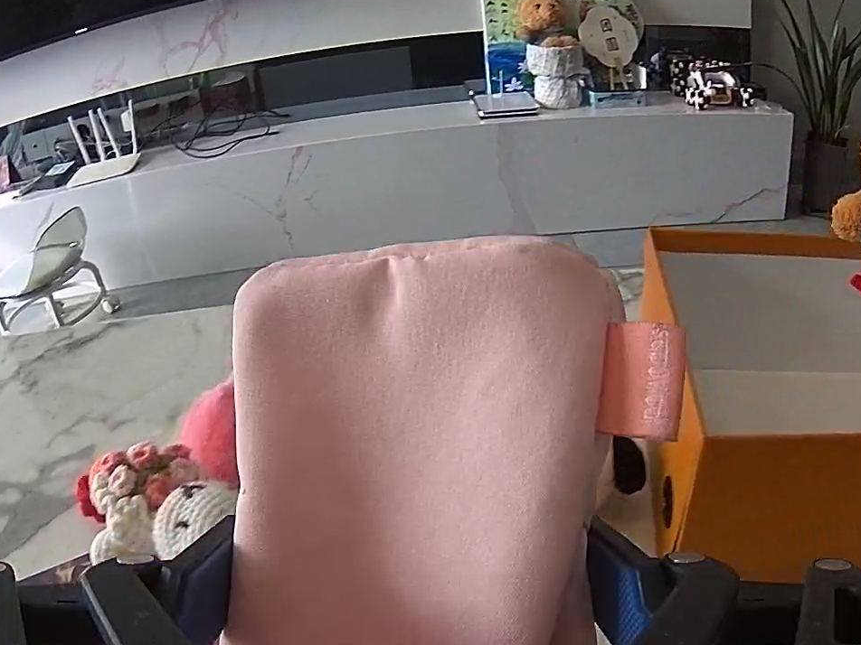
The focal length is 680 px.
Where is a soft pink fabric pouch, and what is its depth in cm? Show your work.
Position in the image: (418, 393)
Edges: (242, 478), (593, 493)
Size in the image = sqrt((593 - 242)^2 + (493 - 478)^2) = 351 px
Real size: about 6.4 cm
Depth = focal length * real size / size in the image = 680 * 6.4 / 351 = 12.4 cm
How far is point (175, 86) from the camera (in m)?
1.64
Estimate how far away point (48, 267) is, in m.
1.38
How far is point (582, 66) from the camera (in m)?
1.50
